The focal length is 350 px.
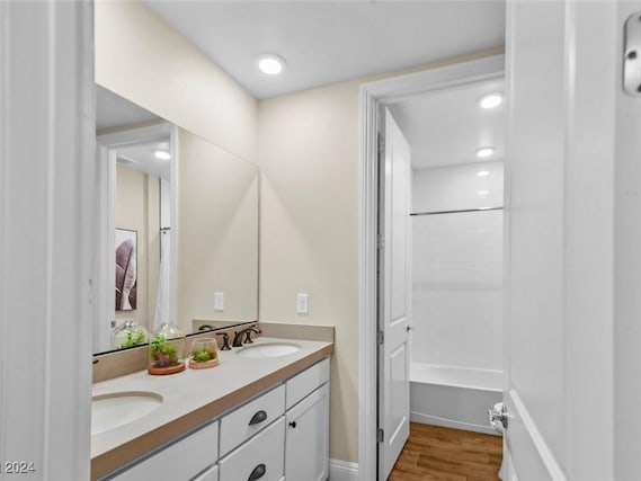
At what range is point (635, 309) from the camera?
1.09 feet

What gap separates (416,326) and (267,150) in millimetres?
2536

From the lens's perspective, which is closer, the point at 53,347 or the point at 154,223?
the point at 53,347

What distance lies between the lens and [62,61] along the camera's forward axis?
544 millimetres

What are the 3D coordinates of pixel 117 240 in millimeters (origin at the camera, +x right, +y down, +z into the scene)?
(-875, 0, 1553)

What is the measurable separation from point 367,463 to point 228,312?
117cm

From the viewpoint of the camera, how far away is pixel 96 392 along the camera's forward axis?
1262 millimetres

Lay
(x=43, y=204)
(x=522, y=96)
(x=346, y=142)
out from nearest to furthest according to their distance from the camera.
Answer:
(x=43, y=204)
(x=522, y=96)
(x=346, y=142)

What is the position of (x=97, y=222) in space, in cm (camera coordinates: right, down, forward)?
(-91, -7, 146)

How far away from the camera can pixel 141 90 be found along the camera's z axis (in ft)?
5.23

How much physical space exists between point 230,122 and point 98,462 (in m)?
1.83

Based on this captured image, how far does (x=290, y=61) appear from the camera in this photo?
1.97m

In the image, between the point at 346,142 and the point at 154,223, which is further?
the point at 346,142

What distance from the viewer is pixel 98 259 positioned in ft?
4.80

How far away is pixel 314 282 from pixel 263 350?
1.67 ft

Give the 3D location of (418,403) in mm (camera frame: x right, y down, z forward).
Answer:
(848, 1411, 3020)

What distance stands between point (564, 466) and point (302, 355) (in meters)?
1.42

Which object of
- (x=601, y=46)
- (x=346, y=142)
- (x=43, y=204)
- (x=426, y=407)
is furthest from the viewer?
(x=426, y=407)

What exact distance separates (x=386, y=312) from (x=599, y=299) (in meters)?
1.83

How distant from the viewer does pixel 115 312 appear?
5.02 feet

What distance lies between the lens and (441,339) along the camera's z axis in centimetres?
372

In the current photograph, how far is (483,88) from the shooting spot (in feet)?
6.71

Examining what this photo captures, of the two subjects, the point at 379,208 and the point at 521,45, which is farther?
the point at 379,208
